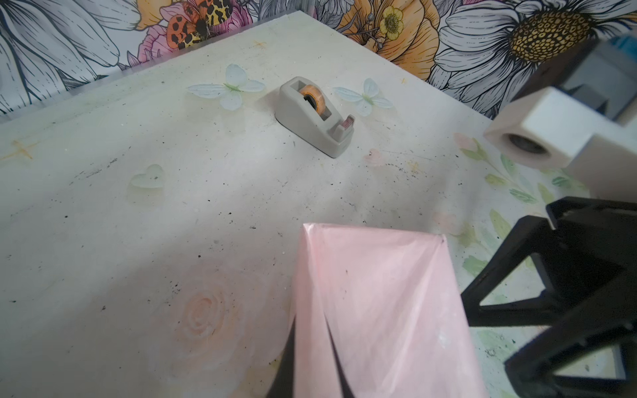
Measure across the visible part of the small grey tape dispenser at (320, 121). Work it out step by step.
Actual span ≈ 12.0 cm
Opposite edges: (279, 89), (349, 144)
Span in pixels = √((349 − 279)² + (144 − 89)²) = 89 px
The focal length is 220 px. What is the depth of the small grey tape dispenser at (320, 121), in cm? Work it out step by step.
Depth = focal length × actual span ÷ span in pixels = 220 × 12.0 ÷ 89 = 29.7 cm
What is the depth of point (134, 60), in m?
0.373
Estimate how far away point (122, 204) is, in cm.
23.7
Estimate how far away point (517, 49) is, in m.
0.440
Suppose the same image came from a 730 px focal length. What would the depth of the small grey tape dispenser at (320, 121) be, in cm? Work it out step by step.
Depth = focal length × actual span ÷ span in pixels = 730 × 12.0 ÷ 89 = 98.4 cm
